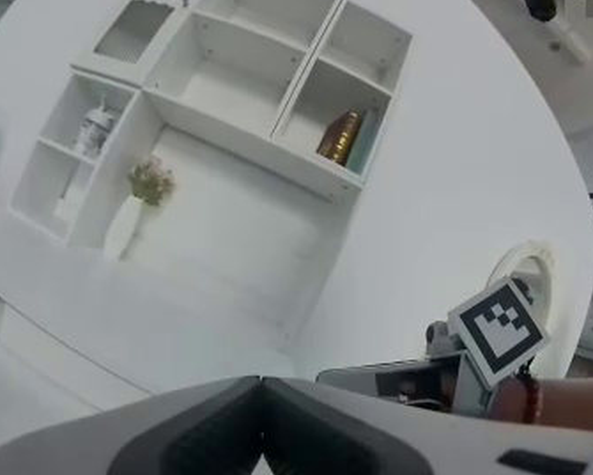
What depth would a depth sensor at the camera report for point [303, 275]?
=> approximately 945 mm
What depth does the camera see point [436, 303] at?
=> approximately 1043 mm
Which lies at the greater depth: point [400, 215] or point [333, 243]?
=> point [400, 215]
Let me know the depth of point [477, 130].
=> approximately 1123 mm
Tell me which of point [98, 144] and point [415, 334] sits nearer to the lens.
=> point [98, 144]
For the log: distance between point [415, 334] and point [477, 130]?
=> approximately 966 mm
